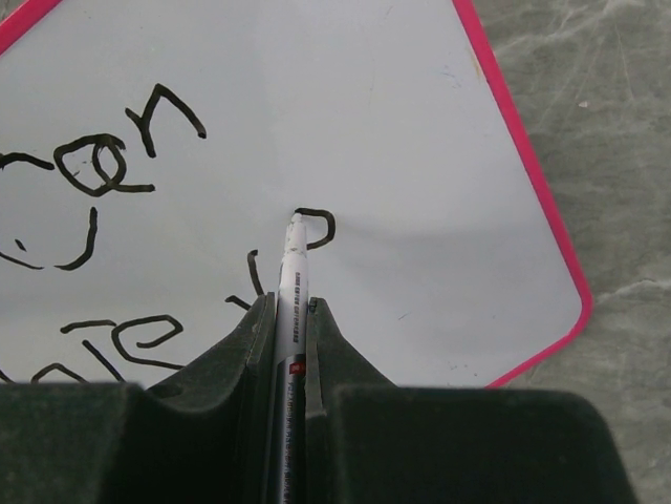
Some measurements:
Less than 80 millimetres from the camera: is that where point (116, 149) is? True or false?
false

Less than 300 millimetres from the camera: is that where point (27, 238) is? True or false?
true

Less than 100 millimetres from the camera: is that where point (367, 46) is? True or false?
false

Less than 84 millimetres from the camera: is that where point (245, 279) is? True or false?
false

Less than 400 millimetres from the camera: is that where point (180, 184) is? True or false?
true

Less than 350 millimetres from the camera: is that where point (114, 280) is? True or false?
true

